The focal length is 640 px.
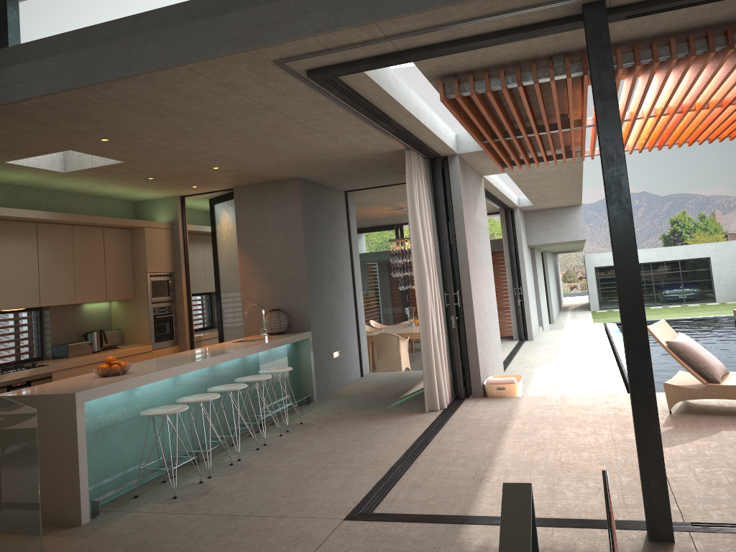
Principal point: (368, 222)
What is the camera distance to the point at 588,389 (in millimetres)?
8975

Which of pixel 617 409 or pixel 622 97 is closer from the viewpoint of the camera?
pixel 622 97

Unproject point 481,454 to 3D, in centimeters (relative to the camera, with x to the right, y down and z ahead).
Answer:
(94, 192, 527)

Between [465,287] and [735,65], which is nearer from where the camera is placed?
[735,65]

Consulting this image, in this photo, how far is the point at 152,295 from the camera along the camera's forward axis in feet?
28.0

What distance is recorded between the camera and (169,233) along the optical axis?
9.05m

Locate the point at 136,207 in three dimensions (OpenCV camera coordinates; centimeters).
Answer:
(-341, -23, 933)

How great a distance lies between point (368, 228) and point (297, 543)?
46.1 ft

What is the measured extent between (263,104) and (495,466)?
3.36 metres

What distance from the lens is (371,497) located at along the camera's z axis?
4.41 meters

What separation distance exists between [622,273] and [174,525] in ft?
10.8

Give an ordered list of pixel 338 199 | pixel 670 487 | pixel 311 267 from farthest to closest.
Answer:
pixel 338 199 > pixel 311 267 > pixel 670 487

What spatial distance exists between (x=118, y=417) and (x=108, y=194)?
422 centimetres

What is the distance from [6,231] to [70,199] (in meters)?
1.49

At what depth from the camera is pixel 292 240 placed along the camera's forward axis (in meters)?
8.51

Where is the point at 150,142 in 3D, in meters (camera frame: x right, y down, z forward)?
(-2.02, -0.74, 5.90)

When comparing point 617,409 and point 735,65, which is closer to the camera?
point 735,65

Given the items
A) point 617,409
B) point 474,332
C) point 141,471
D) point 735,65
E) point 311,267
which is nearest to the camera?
point 735,65

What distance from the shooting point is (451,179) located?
787 centimetres

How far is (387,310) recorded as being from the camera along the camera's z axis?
17403 mm

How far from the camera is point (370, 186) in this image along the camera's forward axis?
9.96 metres

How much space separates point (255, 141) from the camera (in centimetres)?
623

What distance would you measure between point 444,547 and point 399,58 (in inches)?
115
